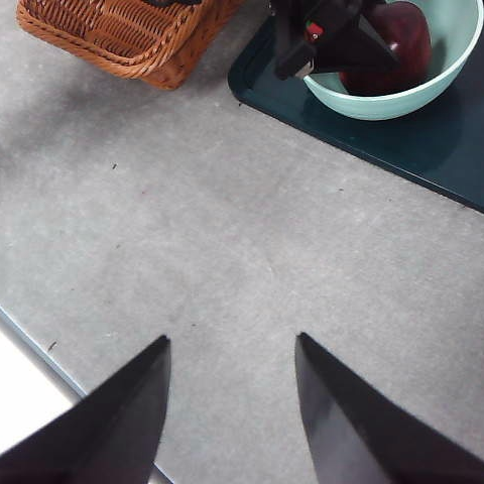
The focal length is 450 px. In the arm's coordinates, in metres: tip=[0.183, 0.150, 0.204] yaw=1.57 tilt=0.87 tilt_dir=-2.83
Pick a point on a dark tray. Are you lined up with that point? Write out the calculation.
Dark tray: at (470, 146)
Where the gripper would land if lowered straight down: (332, 410)
Gap right in the picture ≈ 0.108 m
Gap up in the picture ≈ 0.163 m
Picture right, in the arm's axes = (cos(yaw), sin(yaw)) = (cos(1.57), sin(1.57)) = (0.001, 1.000)
Picture up, in the arm's axes = (-sin(yaw), cos(yaw)) = (-1.000, 0.001)
Move = gap right × picture right + gap up × picture up = 0.108 × (0.001, 1.000) + 0.163 × (-1.000, 0.001) = (-0.163, 0.108) m
Target = tip + move = (0.183, 0.150) + (-0.163, 0.108) = (0.020, 0.258) m
Length of the move = √((-0.163)² + 0.108²) = 0.196 m
Lined up (within 0.02 m)? 0.196 ≥ 0.02, so no
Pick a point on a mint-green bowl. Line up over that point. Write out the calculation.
Mint-green bowl: at (455, 20)
Where the gripper would land if lowered straight down: (332, 410)
Gap right in the picture ≈ 0.109 m
Gap up in the picture ≈ 0.232 m
Picture right, in the arm's axes = (cos(yaw), sin(yaw)) = (cos(1.57), sin(1.57)) = (0.001, 1.000)
Picture up, in the arm's axes = (-sin(yaw), cos(yaw)) = (-1.000, 0.001)
Move = gap right × picture right + gap up × picture up = 0.109 × (0.001, 1.000) + 0.232 × (-1.000, 0.001) = (-0.232, 0.109) m
Target = tip + move = (0.183, 0.150) + (-0.232, 0.109) = (-0.049, 0.259) m
Length of the move = √((-0.232)² + 0.109²) = 0.256 m
Lined up to begin with (within 0.02 m)? 0.256 ≥ 0.02, so no
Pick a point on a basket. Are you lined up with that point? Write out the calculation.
Basket: at (134, 39)
Where the gripper would land if lowered straight down: (332, 410)
Gap right in the picture ≈ -0.151 m
Gap up in the picture ≈ 0.334 m
Picture right, in the arm's axes = (cos(yaw), sin(yaw)) = (cos(1.57), sin(1.57)) = (0.001, 1.000)
Picture up, in the arm's axes = (-sin(yaw), cos(yaw)) = (-1.000, 0.001)
Move = gap right × picture right + gap up × picture up = -0.151 × (0.001, 1.000) + 0.334 × (-1.000, 0.001) = (-0.334, -0.151) m
Target = tip + move = (0.183, 0.150) + (-0.334, -0.151) = (-0.151, -0.001) m
Length of the move = √((-0.334)² + (-0.151)²) = 0.367 m
Lined up (within 0.02 m)? 0.367 ≥ 0.02, so no
